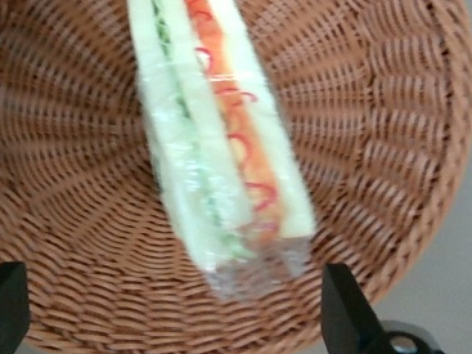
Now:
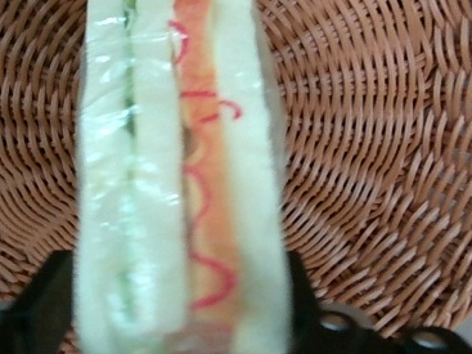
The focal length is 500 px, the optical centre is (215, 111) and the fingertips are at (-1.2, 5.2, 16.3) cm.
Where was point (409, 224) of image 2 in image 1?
[368, 196]
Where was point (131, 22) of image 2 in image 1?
[170, 51]
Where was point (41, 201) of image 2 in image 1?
[86, 198]
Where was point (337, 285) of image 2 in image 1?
[318, 250]
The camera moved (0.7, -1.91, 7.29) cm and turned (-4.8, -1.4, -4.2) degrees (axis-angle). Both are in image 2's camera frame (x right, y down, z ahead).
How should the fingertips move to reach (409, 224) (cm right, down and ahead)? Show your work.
In image 1: (368, 196)
Lens distortion: small
Without the rotation = (368, 196) rotated by (4.8, 1.4, 4.2) degrees = (374, 165)
Shift in y = 165 - 224 = -59 px
Pixels from centre = 165 - 111 = 54 px
Depth = (focal length * move down - pixels from centre * move ahead) / shift = (500 * (-1.91) - 54 * 7.29) / (-59) = (-955 - 393.66) / (-59) = -1348.66 / (-59) = 22.9 cm
Right of the camera = (x - centre x) * depth / focal length = (409 - 215) * 22.9 / 500 = 8.9 cm
Down from the camera = (y - centre y) * depth / focal length = (224 - 111) * 22.9 / 500 = 5.2 cm
Offset = (right, down, depth) - fingertips = (8.9, 5.2, 22.9) - (-1.2, 5.2, 16.3) = (10.1, 0.0, 6.6) cm
Between the fingers? no
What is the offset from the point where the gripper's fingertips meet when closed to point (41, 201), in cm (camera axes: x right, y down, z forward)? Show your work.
In image 1: (86, 198)
Lens distortion: small
Without the rotation = (86, 198) rotated by (4.8, 1.4, 4.2) degrees = (96, 146)
Shift in x = 96 - 41 = 55 px
Pixels from centre = 96 - 215 = -119 px
Depth = (focal length * move right - pixels from centre * move ahead) / shift = (500 * 0.7 - (-119) * 7.29) / 55 = (350 - (-867.51)) / 55 = 1217.51 / 55 = 22.1 cm
Right of the camera = (x - centre x) * depth / focal length = (41 - 215) * 22.1 / 500 = -7.7 cm
Down from the camera = (y - centre y) * depth / focal length = (201 - 111) * 22.1 / 500 = 4.0 cm
Offset = (right, down, depth) - fingertips = (-7.7, 4.0, 22.1) - (-1.2, 5.2, 16.3) = (-6.5, -1.2, 5.8) cm
Between the fingers? no
